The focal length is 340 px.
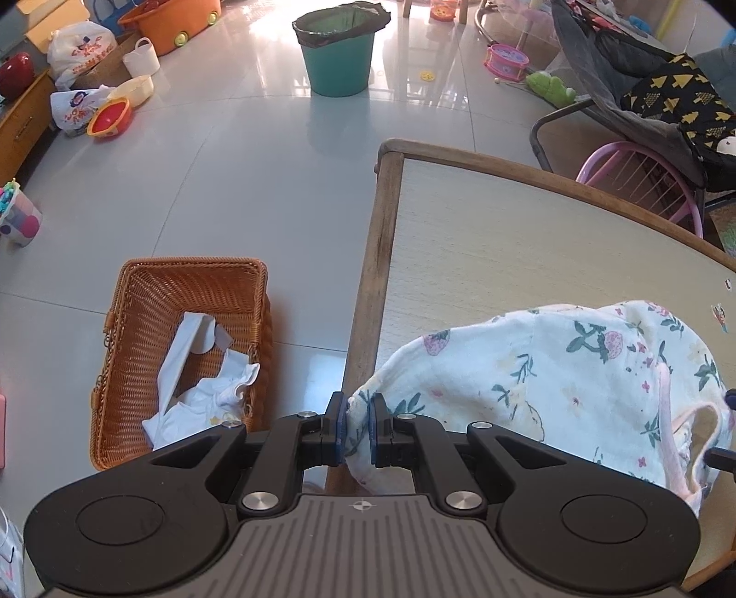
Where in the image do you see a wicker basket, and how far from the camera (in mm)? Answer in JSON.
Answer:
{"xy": [137, 299], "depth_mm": 540}

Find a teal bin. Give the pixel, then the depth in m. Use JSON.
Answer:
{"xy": [340, 55], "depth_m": 0.748}

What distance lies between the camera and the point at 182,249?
738mm

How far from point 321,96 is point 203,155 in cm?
40.8

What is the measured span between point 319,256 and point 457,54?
3.558 ft

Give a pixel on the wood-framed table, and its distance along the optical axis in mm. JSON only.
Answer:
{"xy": [483, 221], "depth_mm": 242}

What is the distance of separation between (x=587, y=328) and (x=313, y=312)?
57.9cm

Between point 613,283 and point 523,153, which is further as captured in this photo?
point 523,153

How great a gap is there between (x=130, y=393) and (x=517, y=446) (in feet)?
2.152

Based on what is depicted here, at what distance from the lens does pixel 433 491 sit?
6.5cm

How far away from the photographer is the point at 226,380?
532 mm

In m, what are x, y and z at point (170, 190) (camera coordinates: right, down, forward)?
(-0.534, -0.351, 0.801)

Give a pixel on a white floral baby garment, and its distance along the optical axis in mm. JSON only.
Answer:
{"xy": [552, 368], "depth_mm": 153}

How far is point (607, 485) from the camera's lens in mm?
53

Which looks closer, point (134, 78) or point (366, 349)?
point (366, 349)

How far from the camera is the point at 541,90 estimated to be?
918mm

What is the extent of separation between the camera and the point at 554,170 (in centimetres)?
82.2

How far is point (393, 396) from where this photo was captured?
15.5 centimetres

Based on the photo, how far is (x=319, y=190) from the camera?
789 mm

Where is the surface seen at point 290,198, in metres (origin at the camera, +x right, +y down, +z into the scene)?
(-0.177, -0.284, 0.781)

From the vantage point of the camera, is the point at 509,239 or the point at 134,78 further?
the point at 134,78
